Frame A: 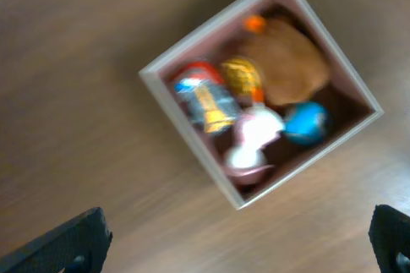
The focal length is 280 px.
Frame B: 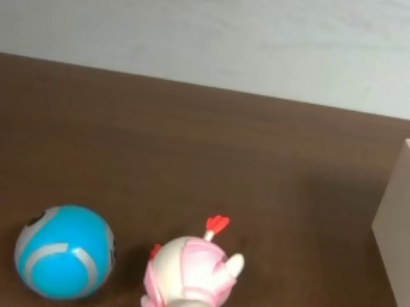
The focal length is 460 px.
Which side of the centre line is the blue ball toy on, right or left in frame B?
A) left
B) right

A) left

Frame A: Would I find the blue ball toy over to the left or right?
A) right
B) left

A) right

